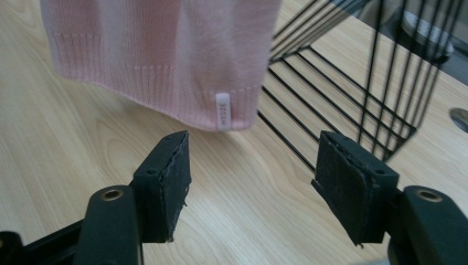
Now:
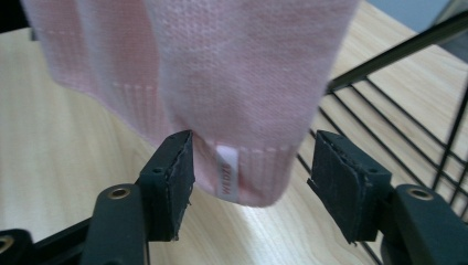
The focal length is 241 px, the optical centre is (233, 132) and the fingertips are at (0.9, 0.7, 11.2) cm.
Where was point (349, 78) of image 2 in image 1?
[294, 47]
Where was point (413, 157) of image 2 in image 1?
[352, 108]
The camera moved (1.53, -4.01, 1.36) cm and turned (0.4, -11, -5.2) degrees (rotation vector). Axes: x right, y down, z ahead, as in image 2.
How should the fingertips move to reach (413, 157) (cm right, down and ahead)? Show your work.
Same point in image 1: (352, 108)
Lens distortion: small
Without the rotation = (352, 108) rotated by (-0.4, 11, 5.2) degrees = (418, 121)
Parallax in y = 121 − 157 = -36 px
Pixels from centre = 121 − 132 = -11 px
Depth = (focal length × move down − pixels from centre × move ahead) ÷ parallax = (241 × (-4.01) − (-11) × 1.36) ÷ (-36) = (-966.41 − (-14.96)) ÷ (-36) = -951.45 ÷ (-36) = 26.4 cm
Right of the camera ≈ 19.9 cm
Down from the camera ≈ 2.8 cm
Offset = (right, down, depth) − fingertips = (19.9, 2.8, 26.4) − (0.9, 0.7, 11.2) = (19.0, 2.1, 15.2) cm
Between the fingers? no
